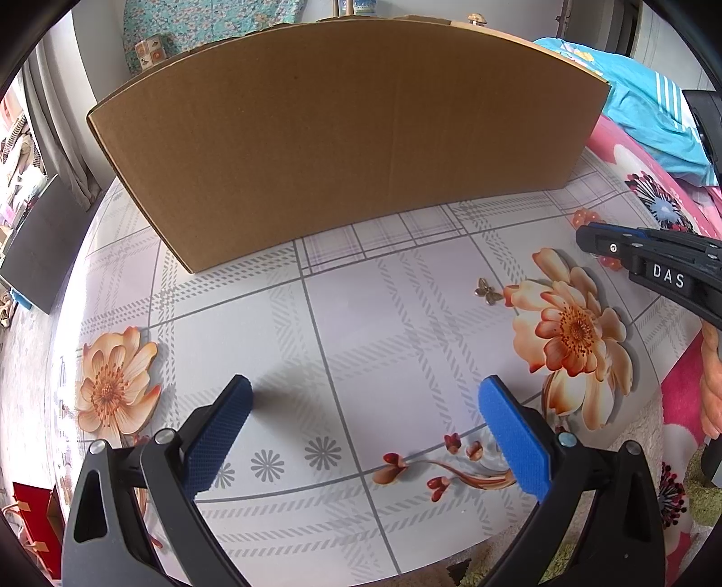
[INFO] farthest of point (561, 165) and point (428, 350): Point (561, 165).
[INFO] depth to point (416, 375): 4.6 in.
[INFO] point (554, 253) z distance from camera: 5.8 in.
[INFO] point (557, 277) range from camera: 5.5 in.
